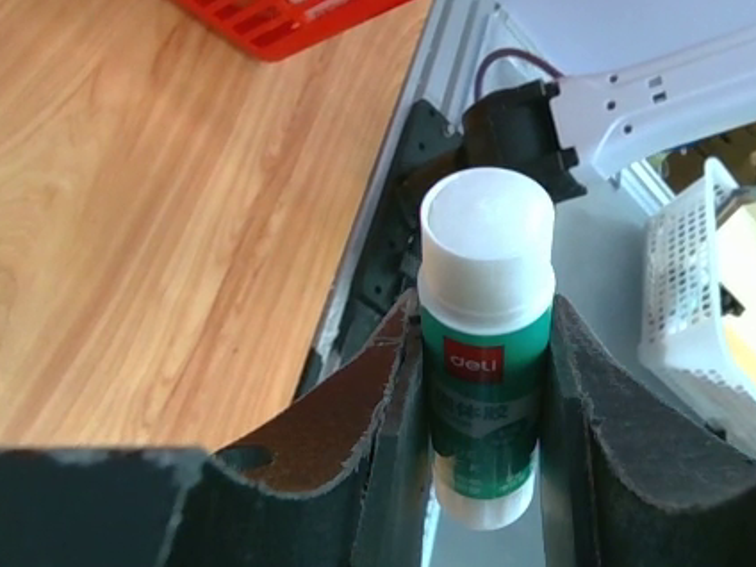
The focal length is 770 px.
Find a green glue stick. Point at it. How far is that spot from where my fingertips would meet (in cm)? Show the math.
Where the fingertips would meet: at (486, 304), depth ≈ 14.9 cm
Green glue stick: at (487, 211), depth ≈ 10.4 cm
Ahead = object depth - fingertip depth = 10.4 - 14.9 = -4.5 cm
Right of the fingertips ≈ 0.1 cm
Down from the fingertips ≈ -1.8 cm
Distance = √(ahead² + right² + down²) = √((-4.5)² + 0.1² + (-1.8)²) = 4.8 cm
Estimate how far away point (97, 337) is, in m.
0.38
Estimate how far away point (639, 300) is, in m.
0.84
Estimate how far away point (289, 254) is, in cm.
48.7
